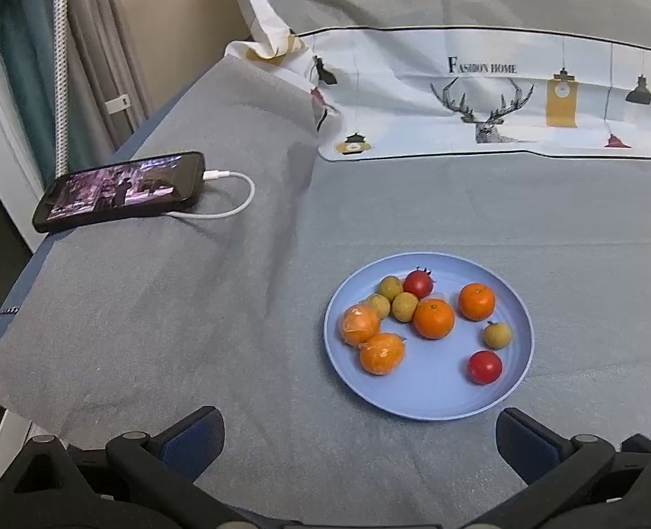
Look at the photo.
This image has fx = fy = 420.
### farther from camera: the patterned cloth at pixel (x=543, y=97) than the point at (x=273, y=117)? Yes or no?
Yes.

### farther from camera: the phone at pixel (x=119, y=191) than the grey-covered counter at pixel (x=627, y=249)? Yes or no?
No.

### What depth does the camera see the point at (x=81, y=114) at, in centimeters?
76.2 cm.

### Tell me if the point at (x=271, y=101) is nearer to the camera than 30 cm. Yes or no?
No.

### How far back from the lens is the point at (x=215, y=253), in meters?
0.351 m.

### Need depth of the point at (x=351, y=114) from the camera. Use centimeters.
71.9 cm.

